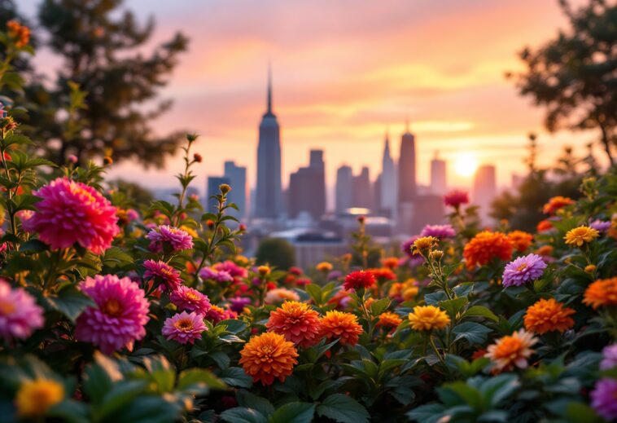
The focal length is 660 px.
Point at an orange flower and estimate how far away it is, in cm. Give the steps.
Pixel: (269, 358)
Opposite edges: (239, 361), (297, 354)
Apparent size = sqrt((297 - 239)**2 + (361 - 354)**2) = 58 px
Physical size ~ 8.5 cm
Distance from the camera = focal length * physical size / apparent size = 660 * 8.5 / 58 = 96.7 cm
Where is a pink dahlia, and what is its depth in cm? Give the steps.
Pixel: (73, 217)
Opposite edges: (37, 206), (119, 229)
Apparent size = sqrt((119 - 37)**2 + (229 - 206)**2) = 85 px
Physical size ~ 10.2 cm
Distance from the camera = focal length * physical size / apparent size = 660 * 10.2 / 85 = 79.2 cm
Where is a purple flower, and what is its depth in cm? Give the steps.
Pixel: (523, 270)
Opposite edges: (503, 279), (543, 261)
Apparent size = sqrt((543 - 503)**2 + (279 - 261)**2) = 44 px
Physical size ~ 6.8 cm
Distance from the camera = focal length * physical size / apparent size = 660 * 6.8 / 44 = 102.0 cm
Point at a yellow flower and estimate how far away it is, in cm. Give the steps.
Pixel: (37, 397)
Opposite edges: (16, 407), (63, 386)
Apparent size = sqrt((63 - 16)**2 + (407 - 386)**2) = 51 px
Physical size ~ 4.9 cm
Distance from the camera = focal length * physical size / apparent size = 660 * 4.9 / 51 = 63.4 cm
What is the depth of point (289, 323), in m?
1.020
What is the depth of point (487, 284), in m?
1.224
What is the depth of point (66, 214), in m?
0.778
